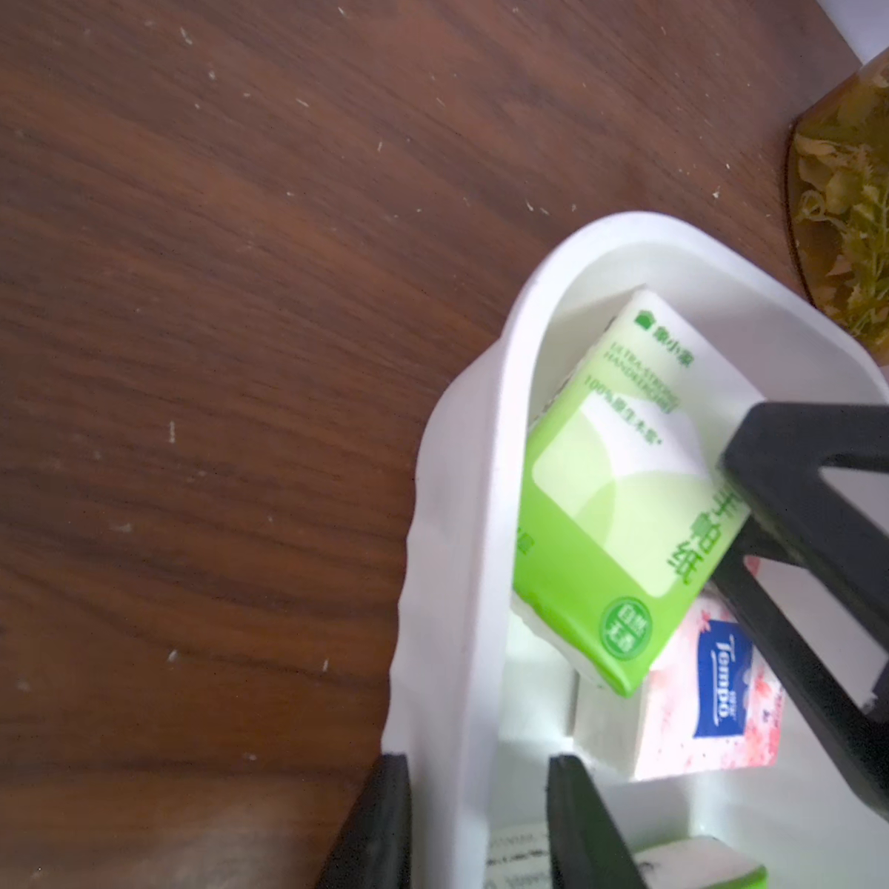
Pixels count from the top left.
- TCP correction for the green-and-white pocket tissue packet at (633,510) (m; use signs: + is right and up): [0.029, 0.036]
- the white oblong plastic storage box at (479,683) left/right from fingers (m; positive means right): -0.002
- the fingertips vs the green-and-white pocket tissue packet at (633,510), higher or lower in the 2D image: lower
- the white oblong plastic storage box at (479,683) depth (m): 0.077
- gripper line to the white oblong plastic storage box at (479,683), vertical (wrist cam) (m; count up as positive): 0.027
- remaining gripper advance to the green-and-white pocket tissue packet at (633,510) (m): 0.028
